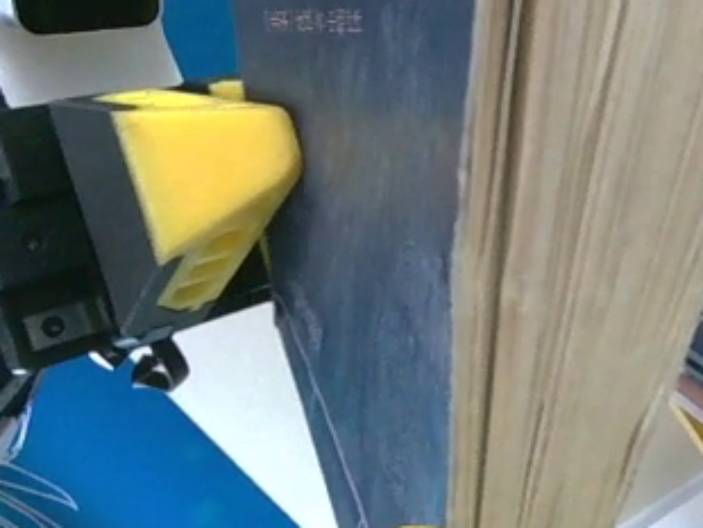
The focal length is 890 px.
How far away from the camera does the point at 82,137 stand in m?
0.214

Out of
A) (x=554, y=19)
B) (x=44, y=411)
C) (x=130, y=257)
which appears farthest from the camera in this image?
(x=44, y=411)

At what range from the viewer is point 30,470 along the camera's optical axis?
80.9 cm

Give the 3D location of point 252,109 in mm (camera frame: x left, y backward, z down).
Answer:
(20, -195, -33)

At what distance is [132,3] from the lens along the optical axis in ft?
0.854

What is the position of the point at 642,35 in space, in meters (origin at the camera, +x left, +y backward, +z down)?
(-0.016, -0.048, -0.013)

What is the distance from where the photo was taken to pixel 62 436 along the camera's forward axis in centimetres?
79.9

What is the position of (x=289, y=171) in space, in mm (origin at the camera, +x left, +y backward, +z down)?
(13, -196, -20)

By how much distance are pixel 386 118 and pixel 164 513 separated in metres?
0.748

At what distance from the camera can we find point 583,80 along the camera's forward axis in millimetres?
49

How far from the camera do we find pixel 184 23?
0.679m

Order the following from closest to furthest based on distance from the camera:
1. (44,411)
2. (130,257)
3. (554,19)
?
(554,19), (130,257), (44,411)

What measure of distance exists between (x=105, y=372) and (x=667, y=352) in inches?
30.05

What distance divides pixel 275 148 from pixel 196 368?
1.984 ft

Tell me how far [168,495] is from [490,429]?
0.810 metres

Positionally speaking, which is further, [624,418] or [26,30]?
[26,30]

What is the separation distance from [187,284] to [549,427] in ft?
0.558

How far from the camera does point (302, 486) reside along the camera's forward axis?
0.826 metres

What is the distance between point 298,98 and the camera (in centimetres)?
19.2

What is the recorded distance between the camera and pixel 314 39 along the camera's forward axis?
176 mm

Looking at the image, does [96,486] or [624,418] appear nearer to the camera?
[624,418]

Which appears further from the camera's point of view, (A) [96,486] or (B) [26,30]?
(A) [96,486]

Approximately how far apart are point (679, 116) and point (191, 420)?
777mm
